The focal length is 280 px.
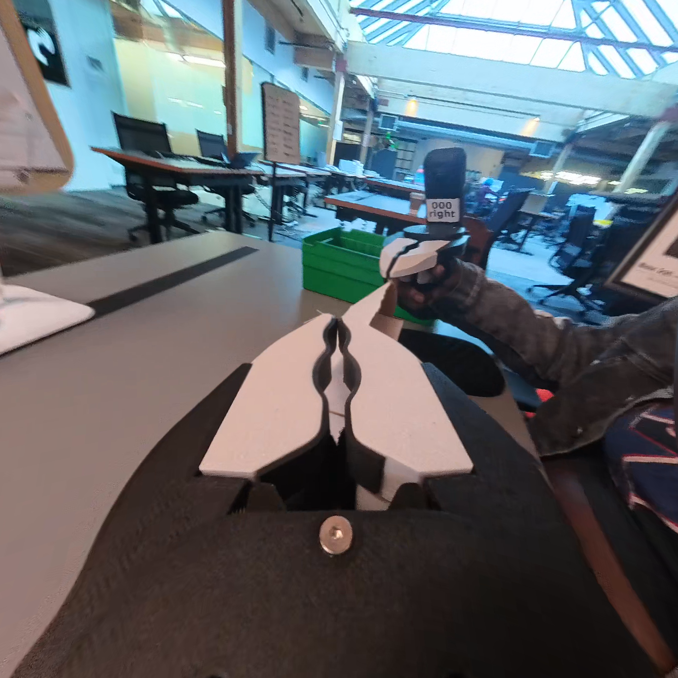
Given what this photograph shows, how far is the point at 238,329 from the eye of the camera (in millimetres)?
419

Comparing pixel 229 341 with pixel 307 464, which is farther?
pixel 229 341

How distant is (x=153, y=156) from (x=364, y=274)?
2.605 m

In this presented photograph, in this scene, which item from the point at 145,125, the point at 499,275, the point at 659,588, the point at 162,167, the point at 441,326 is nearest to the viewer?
the point at 659,588

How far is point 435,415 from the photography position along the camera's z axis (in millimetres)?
77

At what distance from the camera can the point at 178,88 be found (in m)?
4.449

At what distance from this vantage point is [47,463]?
0.702ft

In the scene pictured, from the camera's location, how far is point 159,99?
4.236 m

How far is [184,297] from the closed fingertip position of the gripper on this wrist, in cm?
41.8

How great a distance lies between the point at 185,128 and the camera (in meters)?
4.738

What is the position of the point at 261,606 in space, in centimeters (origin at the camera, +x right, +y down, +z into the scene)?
(-1.1, 3.9, 4.2)

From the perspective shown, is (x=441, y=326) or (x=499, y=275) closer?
(x=441, y=326)

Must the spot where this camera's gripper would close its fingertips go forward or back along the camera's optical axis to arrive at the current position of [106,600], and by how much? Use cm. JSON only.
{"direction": "back", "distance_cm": 9.9}

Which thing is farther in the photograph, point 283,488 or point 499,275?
point 499,275

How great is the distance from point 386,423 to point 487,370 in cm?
37.8

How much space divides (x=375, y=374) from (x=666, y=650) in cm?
29.6

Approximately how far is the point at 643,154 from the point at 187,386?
308.06 inches

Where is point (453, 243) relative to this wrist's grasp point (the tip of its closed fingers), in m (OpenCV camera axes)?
(0.123, -0.092, 0.161)

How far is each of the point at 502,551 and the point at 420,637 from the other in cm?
1.9

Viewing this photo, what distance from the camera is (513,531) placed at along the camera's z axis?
53 millimetres

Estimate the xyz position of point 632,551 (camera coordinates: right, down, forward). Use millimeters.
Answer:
(229, 166, 222)

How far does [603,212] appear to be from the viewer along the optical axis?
3.719 meters

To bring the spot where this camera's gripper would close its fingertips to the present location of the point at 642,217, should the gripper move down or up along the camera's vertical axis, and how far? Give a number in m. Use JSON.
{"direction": "up", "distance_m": 0.859}

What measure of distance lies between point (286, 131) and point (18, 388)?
5.661ft

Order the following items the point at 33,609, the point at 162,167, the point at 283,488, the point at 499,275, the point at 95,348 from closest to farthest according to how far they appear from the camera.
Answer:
the point at 283,488, the point at 33,609, the point at 95,348, the point at 162,167, the point at 499,275

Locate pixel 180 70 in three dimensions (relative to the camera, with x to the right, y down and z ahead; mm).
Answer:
(-2443, -4152, 4398)

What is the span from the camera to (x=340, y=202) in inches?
70.00
